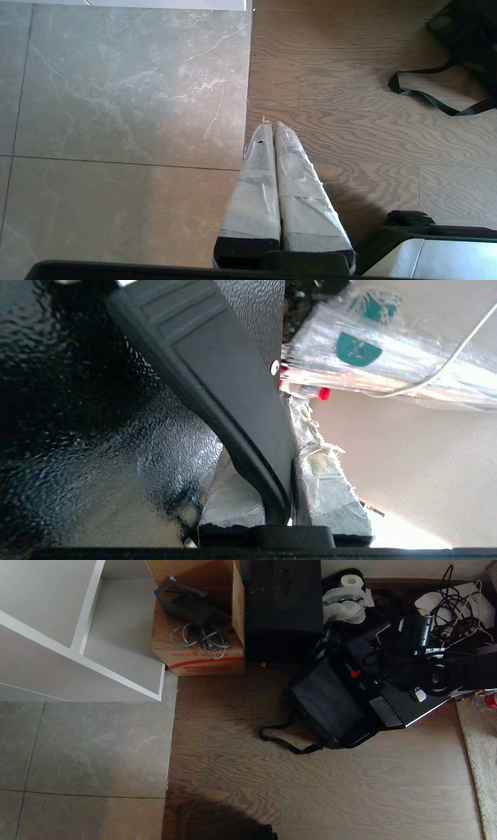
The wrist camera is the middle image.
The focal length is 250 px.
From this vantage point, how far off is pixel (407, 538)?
Its depth is about 0.571 m.
